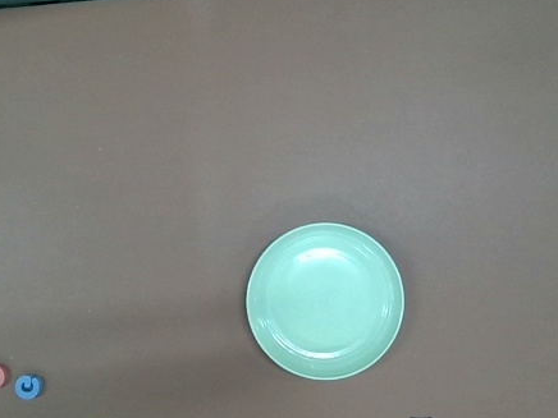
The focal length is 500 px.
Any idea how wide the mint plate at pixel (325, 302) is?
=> ~0.198 m
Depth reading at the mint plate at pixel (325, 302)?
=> ~0.641 m
